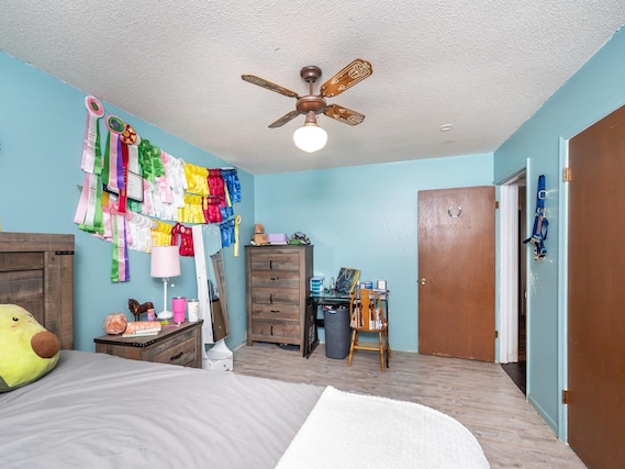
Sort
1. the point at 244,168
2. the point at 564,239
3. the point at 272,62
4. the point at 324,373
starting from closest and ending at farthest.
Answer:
the point at 272,62 → the point at 564,239 → the point at 324,373 → the point at 244,168

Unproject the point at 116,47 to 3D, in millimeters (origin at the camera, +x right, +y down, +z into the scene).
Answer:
(-1064, -1014, 1594)

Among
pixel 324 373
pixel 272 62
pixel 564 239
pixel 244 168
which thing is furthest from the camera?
pixel 244 168

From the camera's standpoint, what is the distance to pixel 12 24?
1.41 metres

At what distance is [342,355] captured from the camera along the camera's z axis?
141 inches

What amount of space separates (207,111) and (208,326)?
2.10 m

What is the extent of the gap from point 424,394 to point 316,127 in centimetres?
250

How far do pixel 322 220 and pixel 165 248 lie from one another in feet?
7.65

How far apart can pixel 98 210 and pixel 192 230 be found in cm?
104

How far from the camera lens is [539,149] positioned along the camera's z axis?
7.90ft

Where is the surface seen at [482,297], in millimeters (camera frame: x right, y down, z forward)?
(1985, 732, 3537)

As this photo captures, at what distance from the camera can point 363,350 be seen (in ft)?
12.7

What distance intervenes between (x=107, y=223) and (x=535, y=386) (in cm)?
361

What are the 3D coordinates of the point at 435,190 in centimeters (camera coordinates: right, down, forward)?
(152, -54, 373)

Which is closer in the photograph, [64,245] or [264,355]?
[64,245]

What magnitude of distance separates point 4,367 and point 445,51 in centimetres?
256

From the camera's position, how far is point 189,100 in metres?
2.20

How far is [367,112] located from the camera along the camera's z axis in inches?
97.2

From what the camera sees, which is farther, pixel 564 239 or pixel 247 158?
pixel 247 158

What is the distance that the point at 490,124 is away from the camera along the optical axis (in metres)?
2.76

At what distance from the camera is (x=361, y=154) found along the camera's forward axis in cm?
360

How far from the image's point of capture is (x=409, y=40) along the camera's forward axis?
5.18 feet
